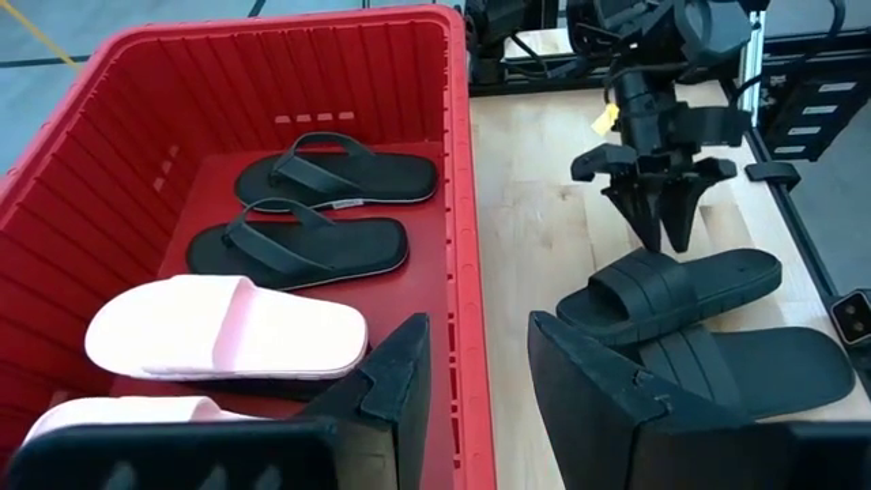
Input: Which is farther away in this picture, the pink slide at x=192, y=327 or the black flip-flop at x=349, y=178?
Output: the black flip-flop
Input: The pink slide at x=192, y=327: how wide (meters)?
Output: 0.100 m
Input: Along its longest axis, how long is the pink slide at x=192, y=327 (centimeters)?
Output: 26.8 cm
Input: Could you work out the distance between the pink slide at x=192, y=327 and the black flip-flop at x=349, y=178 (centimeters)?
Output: 30.2 cm
